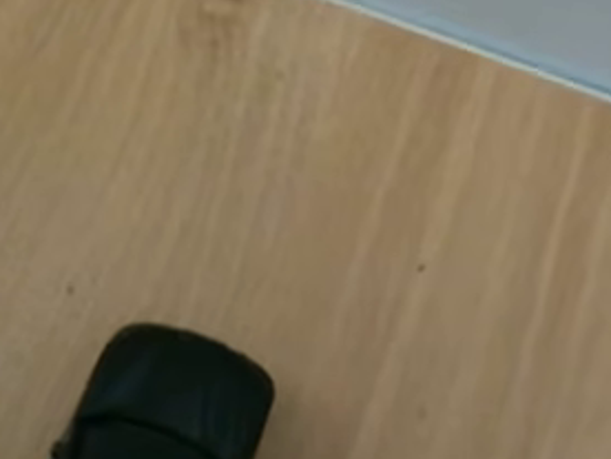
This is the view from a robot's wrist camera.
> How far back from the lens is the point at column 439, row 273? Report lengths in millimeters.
About 151 mm
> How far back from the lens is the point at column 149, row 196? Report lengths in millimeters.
About 152 mm
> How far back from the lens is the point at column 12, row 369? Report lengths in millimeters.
About 137 mm
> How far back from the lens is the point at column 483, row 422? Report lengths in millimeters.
About 141 mm
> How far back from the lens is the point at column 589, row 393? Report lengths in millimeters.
About 145 mm
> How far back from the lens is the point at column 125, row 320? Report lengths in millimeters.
About 142 mm
